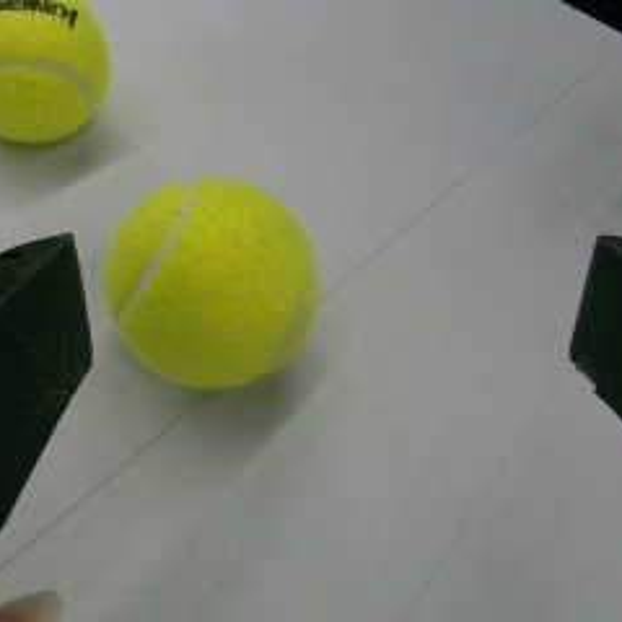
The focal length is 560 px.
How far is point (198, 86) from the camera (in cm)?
29.5
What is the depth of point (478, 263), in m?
0.26
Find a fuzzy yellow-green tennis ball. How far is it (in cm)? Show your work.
Location: (211, 281)
Edge pixels: (110, 308), (311, 258)
Size in the image = √((311 − 110)² + (308 − 258)²) = 207 px
Physical size ≈ 6.1 cm
Distance from the camera = focal length × physical size / size in the image = 560 × 6.1 / 207 = 16.5 cm
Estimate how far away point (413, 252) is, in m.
0.26
